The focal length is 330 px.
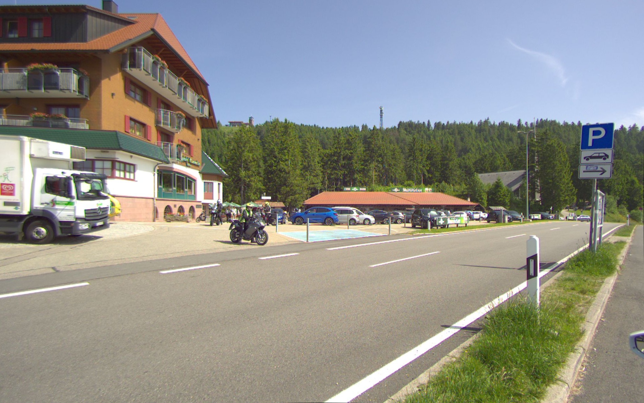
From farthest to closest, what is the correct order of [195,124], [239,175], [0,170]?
[239,175]
[195,124]
[0,170]

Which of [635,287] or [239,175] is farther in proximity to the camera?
[239,175]

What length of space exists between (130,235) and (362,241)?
9745 millimetres

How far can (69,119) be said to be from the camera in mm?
22427

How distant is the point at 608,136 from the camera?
7.74 metres

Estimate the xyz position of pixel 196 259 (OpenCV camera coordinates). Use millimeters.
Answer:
(-3672, 1512, 9438)

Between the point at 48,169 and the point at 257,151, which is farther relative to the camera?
the point at 257,151

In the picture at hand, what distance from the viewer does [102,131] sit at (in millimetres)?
22254

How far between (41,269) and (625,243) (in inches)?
775

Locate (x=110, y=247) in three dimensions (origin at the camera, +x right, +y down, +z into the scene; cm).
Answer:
(-726, 141, 1122)

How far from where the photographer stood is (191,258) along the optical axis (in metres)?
9.51

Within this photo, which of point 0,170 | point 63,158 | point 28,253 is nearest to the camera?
point 28,253

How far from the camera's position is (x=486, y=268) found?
25.3 feet

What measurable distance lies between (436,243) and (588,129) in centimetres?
630

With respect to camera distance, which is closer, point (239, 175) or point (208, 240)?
point (208, 240)

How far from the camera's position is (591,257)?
24.5 feet

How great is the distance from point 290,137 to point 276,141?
15.7 ft

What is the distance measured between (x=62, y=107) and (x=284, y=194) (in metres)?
46.7

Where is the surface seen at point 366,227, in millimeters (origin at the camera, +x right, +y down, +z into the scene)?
(2887, 1561, 22649)

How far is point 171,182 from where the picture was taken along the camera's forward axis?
40620 millimetres

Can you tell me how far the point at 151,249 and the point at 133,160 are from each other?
675 inches

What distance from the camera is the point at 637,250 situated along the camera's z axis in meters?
11.2

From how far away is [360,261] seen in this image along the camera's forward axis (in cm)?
876
